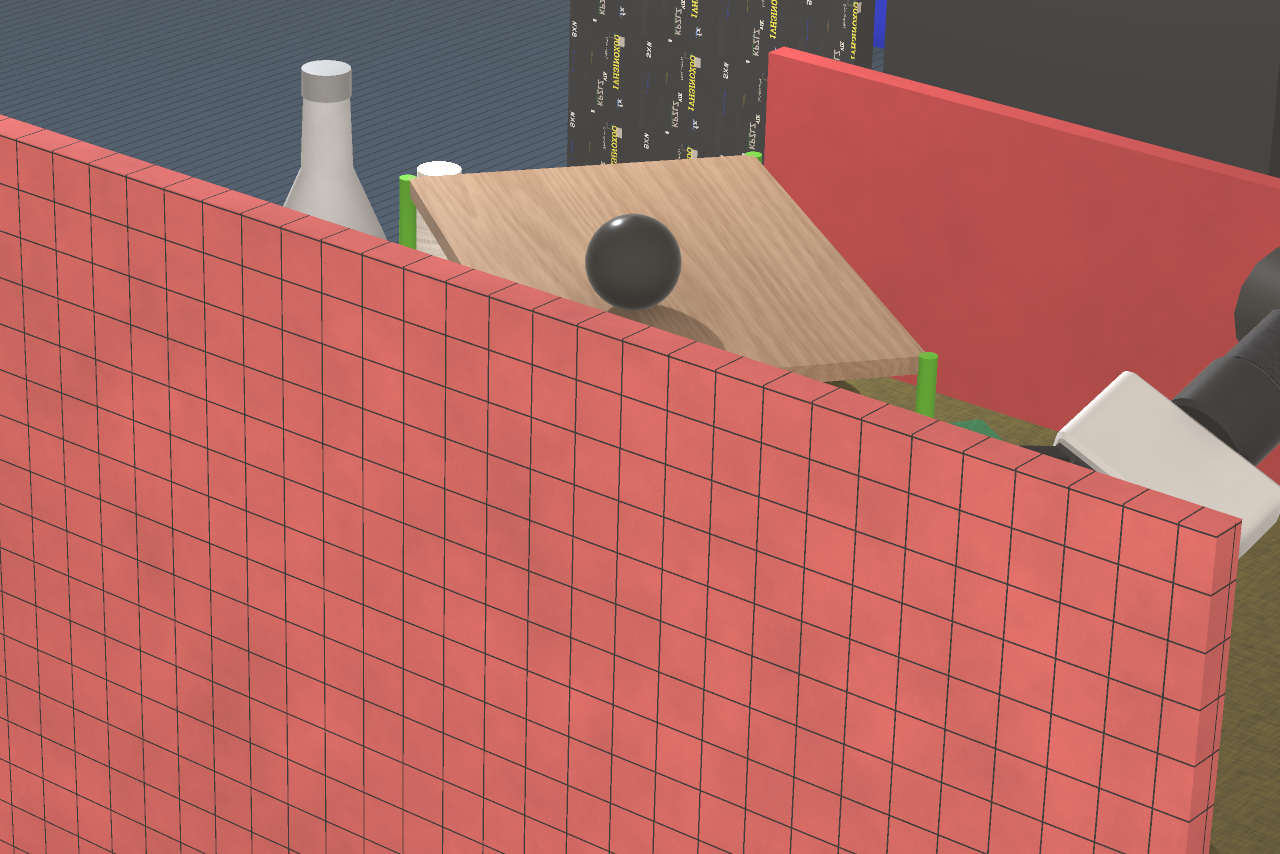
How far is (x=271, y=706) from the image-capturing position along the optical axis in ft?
6.316

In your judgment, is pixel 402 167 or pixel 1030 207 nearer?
pixel 1030 207

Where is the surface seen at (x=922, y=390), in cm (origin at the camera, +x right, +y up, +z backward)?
(16.3, 2.1, -218.5)

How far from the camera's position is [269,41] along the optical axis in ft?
19.193

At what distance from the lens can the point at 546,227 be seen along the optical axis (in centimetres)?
235.5

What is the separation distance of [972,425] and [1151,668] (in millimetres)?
949

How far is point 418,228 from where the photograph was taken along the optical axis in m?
2.576

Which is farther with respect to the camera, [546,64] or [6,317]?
[546,64]

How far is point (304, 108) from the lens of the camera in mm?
2292

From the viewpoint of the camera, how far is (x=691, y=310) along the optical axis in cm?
223.6

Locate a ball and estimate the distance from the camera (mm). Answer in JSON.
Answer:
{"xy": [633, 262], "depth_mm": 2198}

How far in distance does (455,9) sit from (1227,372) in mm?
4068

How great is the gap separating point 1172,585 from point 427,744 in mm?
458

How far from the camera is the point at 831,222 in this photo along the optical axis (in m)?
2.950

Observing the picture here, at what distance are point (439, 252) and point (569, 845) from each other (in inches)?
32.63

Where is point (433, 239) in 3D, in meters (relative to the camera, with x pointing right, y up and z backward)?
(-0.140, 0.127, -2.573)

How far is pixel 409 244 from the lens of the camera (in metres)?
2.444

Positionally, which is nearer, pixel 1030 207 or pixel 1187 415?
pixel 1187 415
